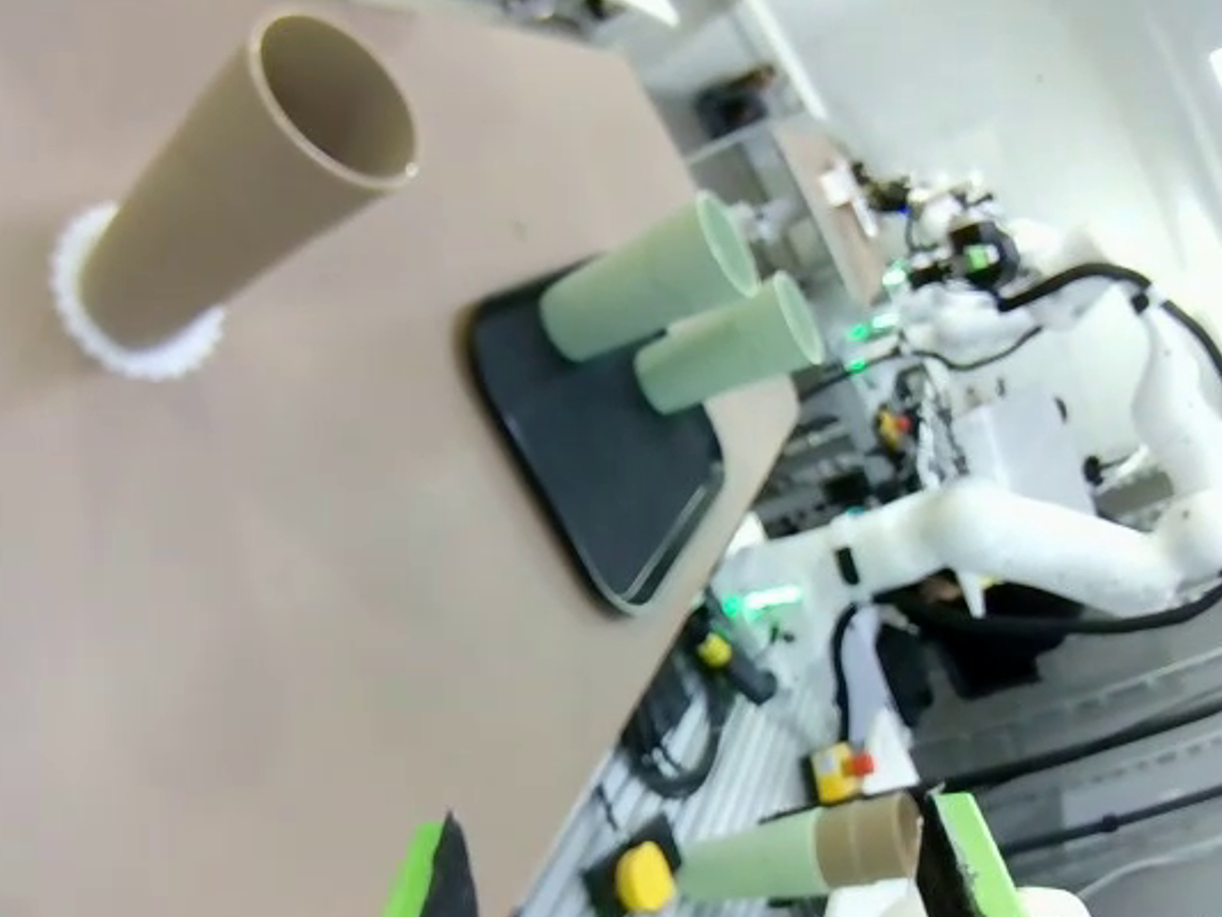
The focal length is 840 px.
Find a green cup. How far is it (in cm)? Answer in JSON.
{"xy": [688, 264], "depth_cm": 59.0}
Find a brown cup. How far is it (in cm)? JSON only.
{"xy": [301, 173], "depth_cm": 25.2}
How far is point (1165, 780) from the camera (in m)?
3.046
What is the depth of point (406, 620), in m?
0.445
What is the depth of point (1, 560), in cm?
25.9
